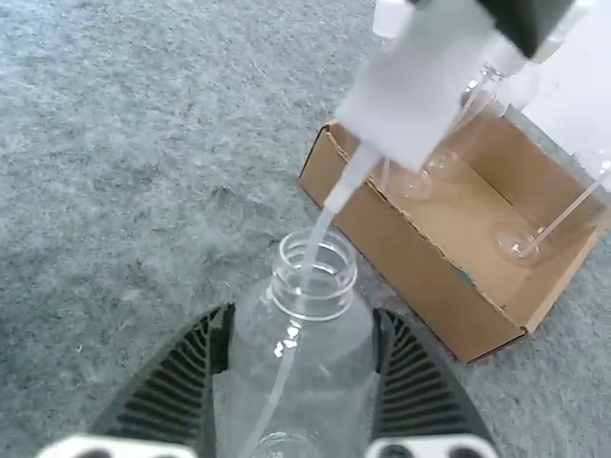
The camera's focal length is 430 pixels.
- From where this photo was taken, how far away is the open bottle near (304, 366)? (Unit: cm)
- That's 12.8 centimeters.
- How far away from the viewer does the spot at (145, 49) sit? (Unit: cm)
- Depth: 32.9 centimeters.
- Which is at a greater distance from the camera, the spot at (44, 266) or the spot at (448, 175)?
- The spot at (448, 175) is the farther one.
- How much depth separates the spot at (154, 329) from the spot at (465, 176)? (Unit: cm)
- 18.8 centimeters farther.
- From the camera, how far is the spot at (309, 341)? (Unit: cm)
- 12.7 centimeters, roughly.
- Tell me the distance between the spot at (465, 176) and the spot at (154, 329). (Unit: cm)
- Just about 31.3 centimeters.
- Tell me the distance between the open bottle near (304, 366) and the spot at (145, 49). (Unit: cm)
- I get 29.6 centimeters.
